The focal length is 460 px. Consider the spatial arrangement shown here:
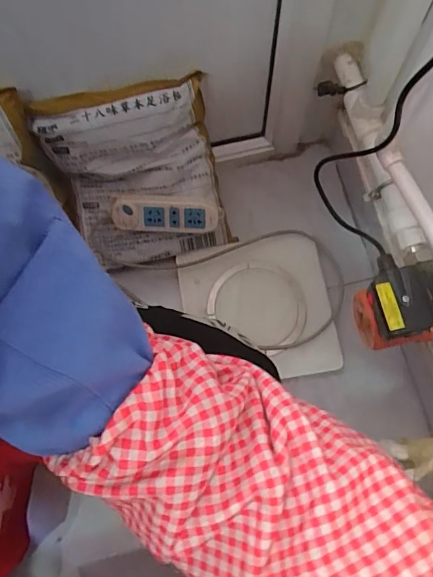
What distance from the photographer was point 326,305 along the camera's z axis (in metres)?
0.826

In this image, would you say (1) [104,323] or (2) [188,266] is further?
(2) [188,266]

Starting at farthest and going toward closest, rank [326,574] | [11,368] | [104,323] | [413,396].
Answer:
1. [413,396]
2. [326,574]
3. [104,323]
4. [11,368]

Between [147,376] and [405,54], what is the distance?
54.9 cm

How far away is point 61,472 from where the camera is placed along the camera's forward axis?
0.227 m

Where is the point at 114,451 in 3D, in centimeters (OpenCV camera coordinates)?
(-4.9, 7.9, 22.0)

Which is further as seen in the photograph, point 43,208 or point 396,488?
point 396,488

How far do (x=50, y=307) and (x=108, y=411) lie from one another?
58mm

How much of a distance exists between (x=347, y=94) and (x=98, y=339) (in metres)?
0.623

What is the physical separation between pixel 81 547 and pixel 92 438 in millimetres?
638

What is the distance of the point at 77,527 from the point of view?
29.18 inches

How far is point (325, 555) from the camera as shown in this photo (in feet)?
0.783

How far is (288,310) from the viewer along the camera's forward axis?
0.821m

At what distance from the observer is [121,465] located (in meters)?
0.219

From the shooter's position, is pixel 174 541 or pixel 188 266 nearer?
pixel 174 541

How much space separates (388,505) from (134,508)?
0.143 meters

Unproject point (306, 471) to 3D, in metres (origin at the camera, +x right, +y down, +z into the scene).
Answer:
(0.051, 0.104, 0.259)

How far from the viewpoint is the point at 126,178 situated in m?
0.790

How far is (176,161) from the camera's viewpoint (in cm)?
75.7

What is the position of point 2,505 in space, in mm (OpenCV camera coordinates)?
(-211, 215, 452)

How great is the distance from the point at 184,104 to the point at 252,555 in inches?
24.75

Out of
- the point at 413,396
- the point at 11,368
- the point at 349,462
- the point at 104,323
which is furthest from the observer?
the point at 413,396

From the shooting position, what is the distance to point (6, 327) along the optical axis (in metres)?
0.190
